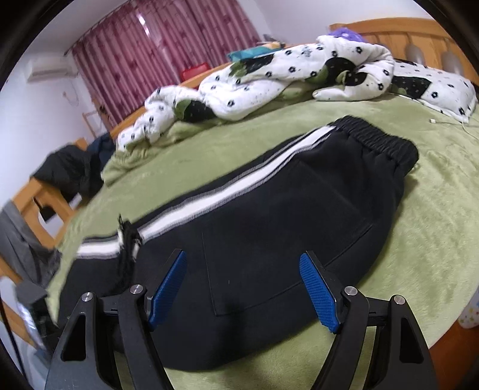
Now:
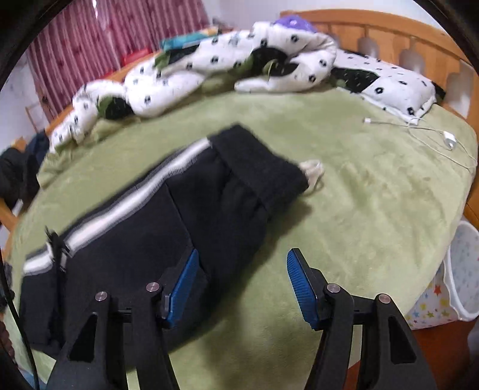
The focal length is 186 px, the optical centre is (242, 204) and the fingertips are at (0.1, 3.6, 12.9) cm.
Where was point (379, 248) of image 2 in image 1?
[466, 208]
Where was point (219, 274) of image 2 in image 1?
[379, 221]
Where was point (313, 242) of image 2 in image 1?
[426, 203]
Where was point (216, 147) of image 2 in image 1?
[343, 128]
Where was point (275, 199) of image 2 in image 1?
[405, 162]
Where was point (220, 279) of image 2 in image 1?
[382, 223]
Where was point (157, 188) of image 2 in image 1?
[284, 162]
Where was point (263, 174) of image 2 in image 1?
[392, 145]
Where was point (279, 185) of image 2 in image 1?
[405, 153]
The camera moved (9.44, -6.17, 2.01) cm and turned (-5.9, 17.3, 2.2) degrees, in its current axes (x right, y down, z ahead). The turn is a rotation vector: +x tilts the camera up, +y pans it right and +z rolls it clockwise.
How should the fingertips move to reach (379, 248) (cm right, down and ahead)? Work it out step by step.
Same point in image 1: (466, 208)
Lens distortion: too large to triangulate
Depth: about 14.4 cm
Right of the camera: about 13.6 cm
Down from the camera: about 4.3 cm
From the fingertips = (right, down, depth) - fingertips = (13.6, 4.3, 14.4) - (0.1, 3.6, 12.9) = (13.5, 0.7, 1.5) cm
If I closed now, would that point be between the fingertips? no
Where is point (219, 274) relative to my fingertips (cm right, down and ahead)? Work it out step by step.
Same point in image 1: (379, 221)
Lens distortion: too large to triangulate
Depth: about 13.8 cm
Right of the camera: about -1.8 cm
Down from the camera: about 5.5 cm
From the fingertips = (right, down, depth) - fingertips = (-1.8, 5.5, 13.8) - (0.1, 3.6, 12.9) = (-1.9, 1.9, 0.9) cm
If I closed now, would that point be between the fingertips? no
